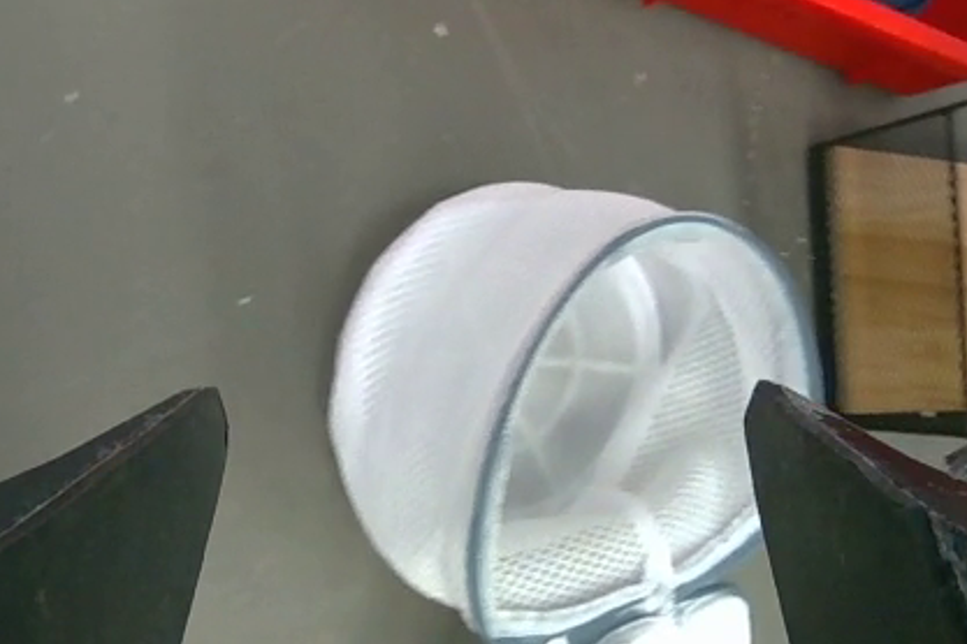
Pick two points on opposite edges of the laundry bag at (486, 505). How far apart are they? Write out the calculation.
Real size ~ 16.4 cm
Endpoints: (342, 470), (729, 565)
Size in pixels = sqrt((729 - 342)**2 + (565 - 470)**2) = 398 px
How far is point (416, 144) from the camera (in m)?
0.424
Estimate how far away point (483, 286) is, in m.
0.338
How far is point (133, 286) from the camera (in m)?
0.366
